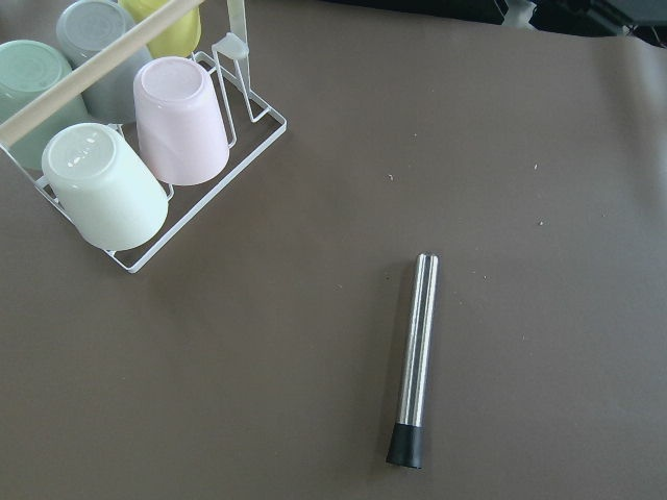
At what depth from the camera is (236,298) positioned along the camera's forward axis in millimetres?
479

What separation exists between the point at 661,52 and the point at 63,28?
70.5 cm

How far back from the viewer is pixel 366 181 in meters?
0.53

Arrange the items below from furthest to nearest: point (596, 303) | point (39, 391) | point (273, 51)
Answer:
point (273, 51) > point (596, 303) > point (39, 391)

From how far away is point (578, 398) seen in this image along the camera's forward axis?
493mm

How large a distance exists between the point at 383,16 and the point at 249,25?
0.17 m

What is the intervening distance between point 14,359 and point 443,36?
1.927 feet

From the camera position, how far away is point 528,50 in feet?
2.02

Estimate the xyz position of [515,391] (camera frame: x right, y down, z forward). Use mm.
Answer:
(182, 139, 488)

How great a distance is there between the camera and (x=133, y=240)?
1.284 ft

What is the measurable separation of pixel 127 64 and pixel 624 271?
0.54 meters

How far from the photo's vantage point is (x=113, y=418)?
43.4 centimetres

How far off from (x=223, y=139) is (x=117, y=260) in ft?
0.53

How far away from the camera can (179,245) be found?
1.600 feet

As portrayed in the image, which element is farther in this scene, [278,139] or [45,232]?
[278,139]

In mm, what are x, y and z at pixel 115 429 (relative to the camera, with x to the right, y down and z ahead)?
(-195, 158, 431)

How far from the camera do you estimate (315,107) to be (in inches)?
21.77

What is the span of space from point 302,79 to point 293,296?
0.26 metres

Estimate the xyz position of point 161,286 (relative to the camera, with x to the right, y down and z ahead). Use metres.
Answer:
(-0.169, 0.033, 0.473)

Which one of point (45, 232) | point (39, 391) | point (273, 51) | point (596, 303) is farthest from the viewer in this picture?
point (273, 51)

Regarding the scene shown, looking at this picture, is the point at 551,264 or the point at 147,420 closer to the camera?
the point at 147,420

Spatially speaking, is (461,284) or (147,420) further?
(461,284)

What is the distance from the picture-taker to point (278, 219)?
1.669 feet
